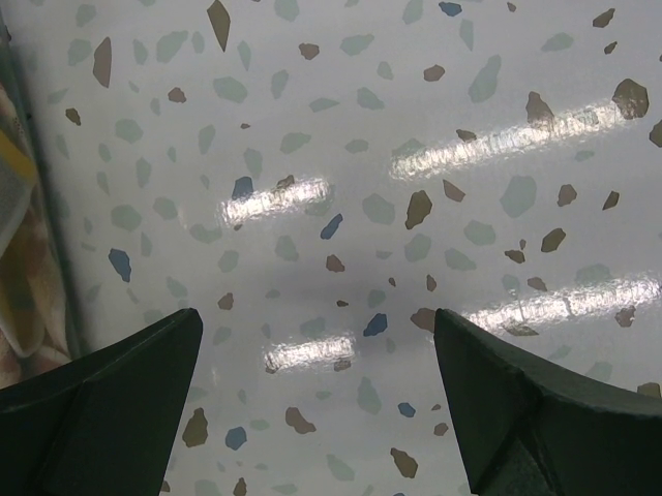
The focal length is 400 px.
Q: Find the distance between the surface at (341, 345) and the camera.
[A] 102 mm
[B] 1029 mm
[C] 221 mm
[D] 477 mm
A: C
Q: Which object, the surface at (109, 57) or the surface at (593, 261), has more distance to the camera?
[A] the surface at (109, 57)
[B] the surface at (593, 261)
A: A
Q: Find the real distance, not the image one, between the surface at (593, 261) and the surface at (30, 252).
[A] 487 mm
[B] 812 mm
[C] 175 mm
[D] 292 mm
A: D
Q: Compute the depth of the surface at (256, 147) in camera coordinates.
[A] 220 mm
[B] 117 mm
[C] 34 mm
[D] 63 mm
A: A
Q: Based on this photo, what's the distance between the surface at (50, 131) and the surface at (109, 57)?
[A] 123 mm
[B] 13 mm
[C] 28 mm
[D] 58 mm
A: D
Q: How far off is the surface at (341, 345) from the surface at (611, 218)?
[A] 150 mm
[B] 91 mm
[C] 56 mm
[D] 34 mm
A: A
